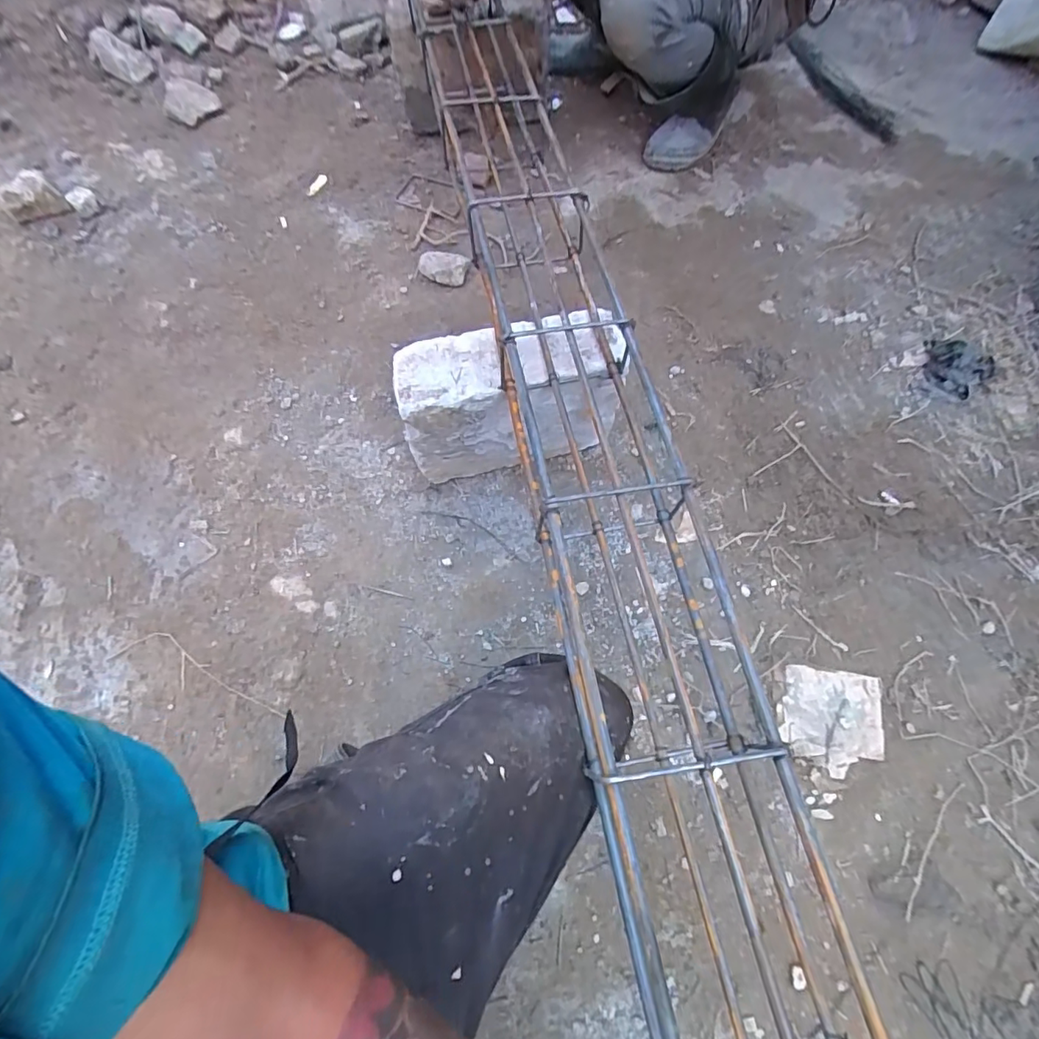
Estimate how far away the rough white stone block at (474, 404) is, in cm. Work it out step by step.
Opposite edges: (398, 413), (629, 362)
Physical size ≈ 32.9 cm
Apparent size = sqrt((629 - 398)^2 + (413 - 362)^2) = 237 px
Focal length ≈ 520 px
Depth = focal length * physical size / apparent size = 520 * 32.9 / 237 = 72.2 cm
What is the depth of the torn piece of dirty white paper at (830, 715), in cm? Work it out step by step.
Opposite edges: (833, 671), (833, 780)
Physical size ≈ 13.5 cm
Apparent size = 780 - 671 = 109 px
Depth = focal length * physical size / apparent size = 520 * 13.5 / 109 = 64.4 cm
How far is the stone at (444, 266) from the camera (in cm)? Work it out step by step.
Opposite edges: (417, 264), (468, 273)
Physical size ≈ 9.9 cm
Apparent size = sqrt((468 - 417)^2 + (273 - 264)^2) = 52 px
Depth = focal length * physical size / apparent size = 520 * 9.9 / 52 = 99.0 cm
